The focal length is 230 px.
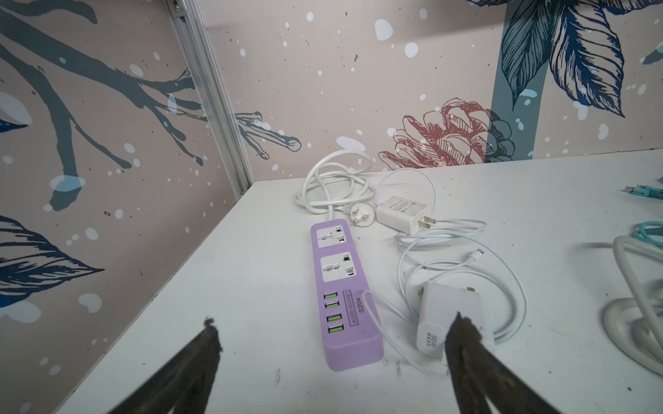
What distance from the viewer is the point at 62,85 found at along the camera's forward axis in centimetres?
26.4

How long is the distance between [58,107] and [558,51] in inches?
28.73

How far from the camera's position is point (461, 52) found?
0.42m

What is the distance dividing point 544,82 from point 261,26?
20.92 inches

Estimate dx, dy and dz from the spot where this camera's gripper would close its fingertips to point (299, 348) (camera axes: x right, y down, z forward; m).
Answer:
(-0.027, 0.072, 0.115)

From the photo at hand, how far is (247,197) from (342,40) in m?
0.34

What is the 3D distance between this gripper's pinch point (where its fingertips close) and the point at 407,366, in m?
0.13

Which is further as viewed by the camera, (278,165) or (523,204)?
(278,165)

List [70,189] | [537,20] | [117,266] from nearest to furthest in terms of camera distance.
[70,189] → [117,266] → [537,20]

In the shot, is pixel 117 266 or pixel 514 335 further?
pixel 117 266

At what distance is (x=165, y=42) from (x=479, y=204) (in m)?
0.57

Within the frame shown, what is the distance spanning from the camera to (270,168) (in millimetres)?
569

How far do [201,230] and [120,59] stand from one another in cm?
27.8

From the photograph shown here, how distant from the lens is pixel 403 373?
181mm

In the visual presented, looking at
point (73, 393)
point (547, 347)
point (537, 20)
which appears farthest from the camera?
point (537, 20)

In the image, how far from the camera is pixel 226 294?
0.899 ft

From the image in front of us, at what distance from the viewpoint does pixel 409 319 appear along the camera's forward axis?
0.700 ft

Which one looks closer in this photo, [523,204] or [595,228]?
[595,228]

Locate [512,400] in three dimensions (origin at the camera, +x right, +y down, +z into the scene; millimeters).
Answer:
(47, 48, 60)

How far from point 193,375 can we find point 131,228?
1.133 ft

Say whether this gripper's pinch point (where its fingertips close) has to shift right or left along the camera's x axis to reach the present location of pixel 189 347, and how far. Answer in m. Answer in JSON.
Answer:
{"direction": "left", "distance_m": 0.047}

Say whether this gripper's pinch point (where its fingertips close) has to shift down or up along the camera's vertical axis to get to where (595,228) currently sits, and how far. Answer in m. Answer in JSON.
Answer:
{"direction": "up", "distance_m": 0.021}

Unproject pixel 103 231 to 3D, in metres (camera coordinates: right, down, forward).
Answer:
(-0.289, 0.035, 0.296)

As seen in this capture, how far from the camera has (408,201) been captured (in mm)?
328

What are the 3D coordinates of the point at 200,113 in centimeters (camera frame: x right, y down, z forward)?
(-26.3, -16.8, 47.2)

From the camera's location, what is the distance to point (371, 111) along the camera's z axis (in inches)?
19.07

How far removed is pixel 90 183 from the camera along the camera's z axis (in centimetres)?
28.6
